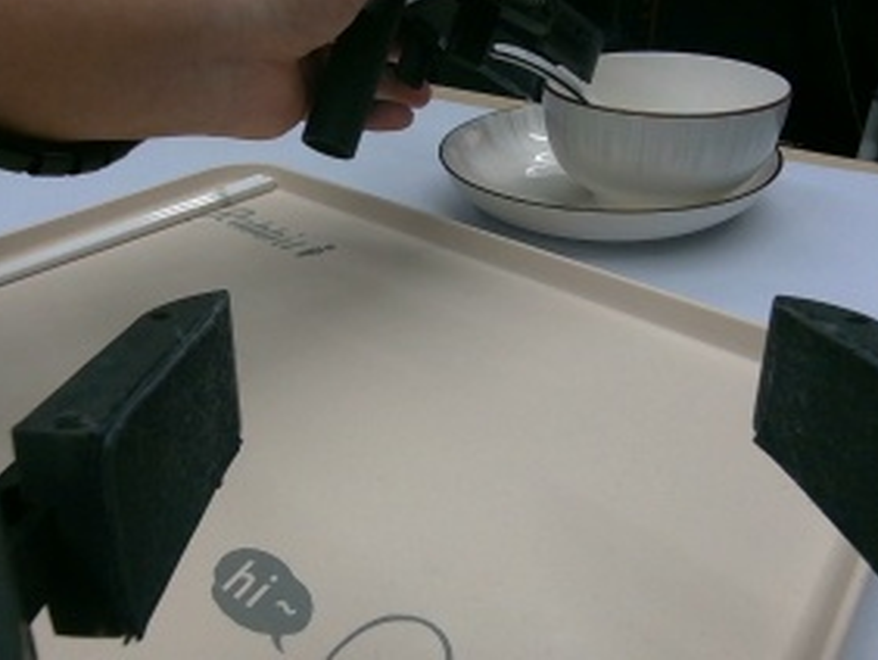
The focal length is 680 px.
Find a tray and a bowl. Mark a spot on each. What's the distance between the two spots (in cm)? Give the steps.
Tray: pixel (505, 496), depth ~ 19.7 cm
Bowl: pixel (670, 138), depth ~ 30.7 cm
Offset in the image plane ~ 15.5 cm
Depth offset = 30.7 - 19.7 = 11.0 cm
Total distance = sqrt(offset in the image plane**2 + depth offset**2) = sqrt(15.5**2 + 11.0**2) = 19.0 cm
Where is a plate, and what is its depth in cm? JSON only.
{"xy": [496, 154], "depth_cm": 43.2}
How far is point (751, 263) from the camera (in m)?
0.319
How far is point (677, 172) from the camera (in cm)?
31.7
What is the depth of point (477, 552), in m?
0.181
